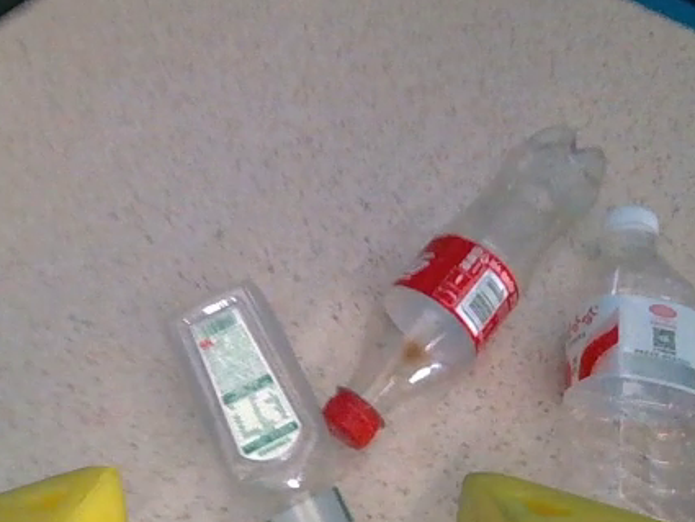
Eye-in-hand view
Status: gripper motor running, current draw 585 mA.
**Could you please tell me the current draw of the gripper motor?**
585 mA

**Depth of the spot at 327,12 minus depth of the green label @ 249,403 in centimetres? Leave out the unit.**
22.7

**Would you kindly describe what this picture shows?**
Three clear plastic bottles with labels lie on a pale speckled surface, with the yellow tips of a gripper at the bottom edge.

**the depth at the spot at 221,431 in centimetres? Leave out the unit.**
30.4

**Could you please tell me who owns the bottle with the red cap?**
I'm sorry, but the photo can't show who owns that bottle.

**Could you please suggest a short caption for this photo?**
Clear plastic bottles on a speckled surface

